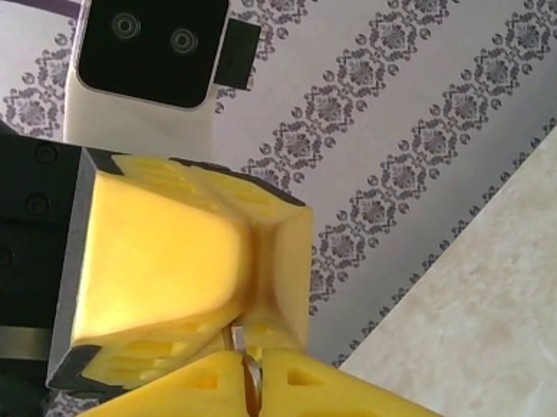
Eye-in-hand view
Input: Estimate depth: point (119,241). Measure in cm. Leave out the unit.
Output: 11
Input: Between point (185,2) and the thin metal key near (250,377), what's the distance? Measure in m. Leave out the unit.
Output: 0.13
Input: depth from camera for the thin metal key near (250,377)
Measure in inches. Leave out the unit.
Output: 3
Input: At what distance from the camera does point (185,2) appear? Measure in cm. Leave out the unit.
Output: 17
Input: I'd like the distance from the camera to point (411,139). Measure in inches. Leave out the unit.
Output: 29
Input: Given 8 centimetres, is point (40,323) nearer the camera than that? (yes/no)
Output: no
